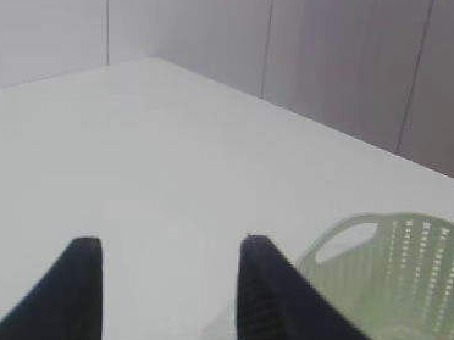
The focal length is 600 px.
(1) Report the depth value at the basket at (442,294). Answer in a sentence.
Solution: From the viewpoint of this photo, the basket is 441mm away.
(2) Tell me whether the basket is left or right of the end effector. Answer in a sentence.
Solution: Compared with the jaws, the basket is off to the right.
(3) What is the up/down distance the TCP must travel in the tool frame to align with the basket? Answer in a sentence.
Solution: According to the wrist camera, the basket sits relative to the claw's center line at 203mm down.
